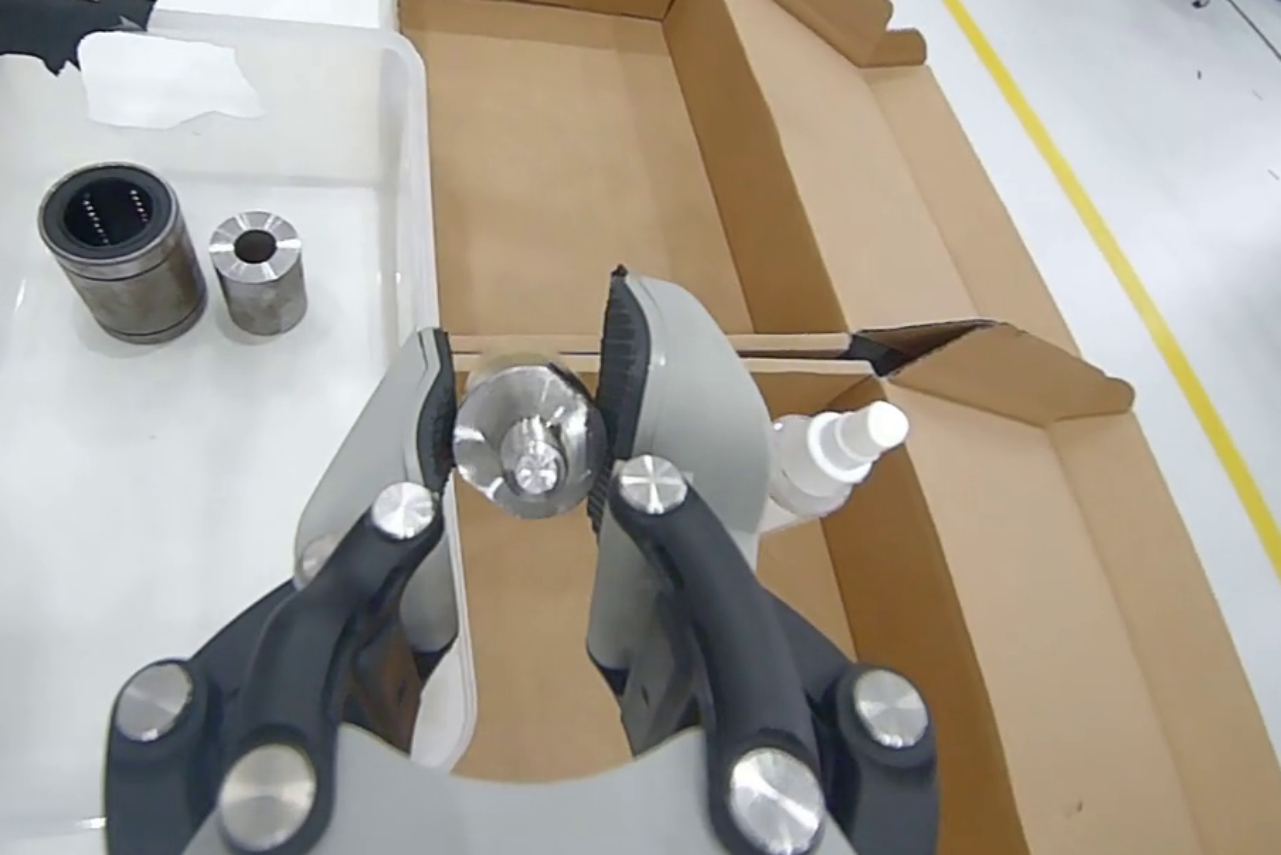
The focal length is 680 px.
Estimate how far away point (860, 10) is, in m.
0.546
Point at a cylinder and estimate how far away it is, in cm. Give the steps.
Pixel: (156, 280)
Opposite edges: (78, 170), (181, 332)
Size in pixels = sqrt((181 - 78)^2 + (332 - 170)^2) = 192 px
Actual size ≈ 8.2 cm
Depth = focal length * actual size / size in pixels = 680 * 8.2 / 192 = 29.0 cm
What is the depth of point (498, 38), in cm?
47.5
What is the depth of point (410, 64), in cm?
31.3
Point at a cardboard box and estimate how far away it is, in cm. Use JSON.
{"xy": [723, 124], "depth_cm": 44.8}
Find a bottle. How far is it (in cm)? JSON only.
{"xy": [824, 455], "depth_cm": 24.1}
